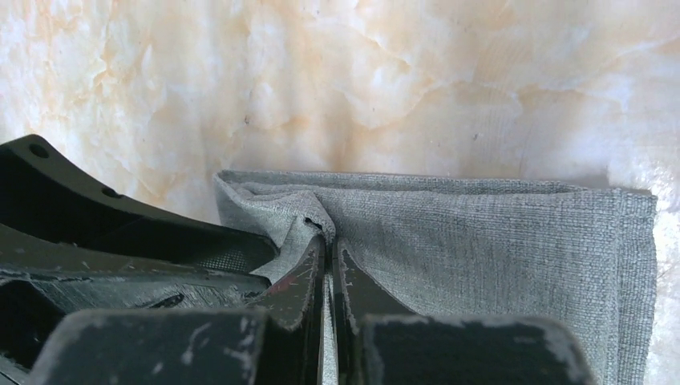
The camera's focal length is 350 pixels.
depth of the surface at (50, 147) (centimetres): 15
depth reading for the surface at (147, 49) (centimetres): 21
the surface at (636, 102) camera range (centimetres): 10
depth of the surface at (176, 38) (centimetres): 20
